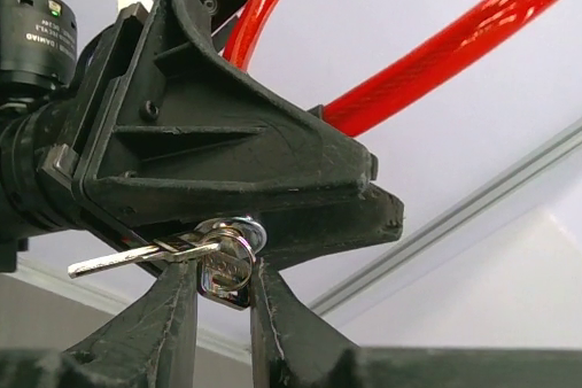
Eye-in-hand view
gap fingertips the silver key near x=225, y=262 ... 7 millimetres.
